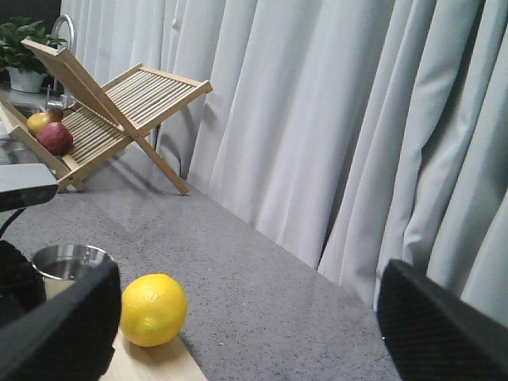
[INFO] side offset the lemon @ 152,310 (cm; positive means right): -9.1
[INFO] gripper line to the lemon @ 152,310, vertical (wrist cam) (cm; positive means up): -15.9
[INFO] TCP to the lemon @ 152,310 along tool axis (cm): 18.9
